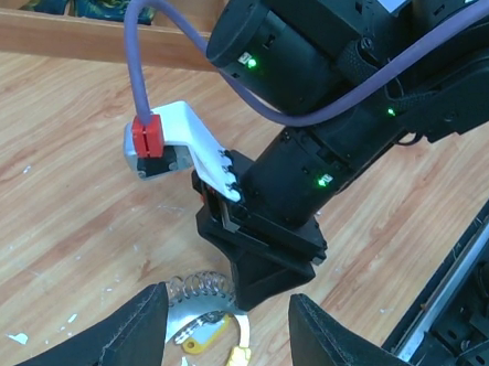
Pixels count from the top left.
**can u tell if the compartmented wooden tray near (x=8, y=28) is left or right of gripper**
left

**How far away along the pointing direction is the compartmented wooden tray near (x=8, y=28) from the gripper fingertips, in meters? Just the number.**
0.356

